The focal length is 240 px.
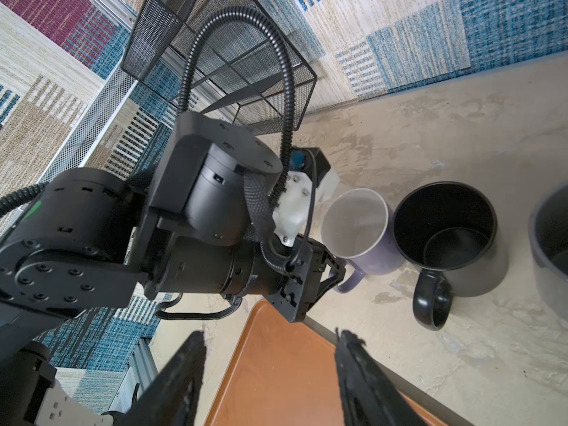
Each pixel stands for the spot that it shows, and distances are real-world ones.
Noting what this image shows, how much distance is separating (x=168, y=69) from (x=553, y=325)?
0.886 meters

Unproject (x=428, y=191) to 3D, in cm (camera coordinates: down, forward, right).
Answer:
(-2.0, 24.6, 14.2)

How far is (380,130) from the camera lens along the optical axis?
1.453 ft

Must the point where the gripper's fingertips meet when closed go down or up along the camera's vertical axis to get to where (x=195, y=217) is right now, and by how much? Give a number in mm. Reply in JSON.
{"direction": "up", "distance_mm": 47}

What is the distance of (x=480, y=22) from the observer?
0.338 meters

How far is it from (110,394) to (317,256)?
874 millimetres

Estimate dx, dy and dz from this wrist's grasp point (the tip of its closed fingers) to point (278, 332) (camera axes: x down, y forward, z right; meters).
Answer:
(0.136, 0.305, -0.004)

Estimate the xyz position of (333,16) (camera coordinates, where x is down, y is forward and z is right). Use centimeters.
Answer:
(-31.4, 40.9, 8.2)

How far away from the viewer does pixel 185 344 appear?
0.081 meters

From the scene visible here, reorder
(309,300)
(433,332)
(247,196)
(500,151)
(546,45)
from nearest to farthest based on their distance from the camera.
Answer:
(247,196), (309,300), (433,332), (500,151), (546,45)

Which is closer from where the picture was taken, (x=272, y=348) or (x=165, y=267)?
(x=165, y=267)

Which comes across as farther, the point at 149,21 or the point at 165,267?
the point at 149,21

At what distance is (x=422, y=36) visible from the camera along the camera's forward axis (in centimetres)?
38.2

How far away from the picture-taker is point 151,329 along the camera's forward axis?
2.453ft

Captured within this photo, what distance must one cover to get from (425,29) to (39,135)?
80.5 cm

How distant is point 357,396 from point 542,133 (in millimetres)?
367

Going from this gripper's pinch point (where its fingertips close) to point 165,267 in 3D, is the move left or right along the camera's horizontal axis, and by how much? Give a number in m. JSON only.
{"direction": "left", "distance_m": 0.071}

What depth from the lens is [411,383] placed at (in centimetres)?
26.7

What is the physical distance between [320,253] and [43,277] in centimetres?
17.9

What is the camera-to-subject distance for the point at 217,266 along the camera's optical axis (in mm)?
173

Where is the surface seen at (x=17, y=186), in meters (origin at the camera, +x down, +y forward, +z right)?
(-0.056, 0.513, -0.612)

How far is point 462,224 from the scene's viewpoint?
0.287 meters

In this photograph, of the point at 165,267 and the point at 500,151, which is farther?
the point at 500,151

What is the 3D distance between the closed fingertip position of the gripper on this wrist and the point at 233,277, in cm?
9.4

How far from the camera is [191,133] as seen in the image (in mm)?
117

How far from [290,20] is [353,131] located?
228mm

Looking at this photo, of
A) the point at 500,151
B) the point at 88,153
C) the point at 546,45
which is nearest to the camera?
the point at 500,151
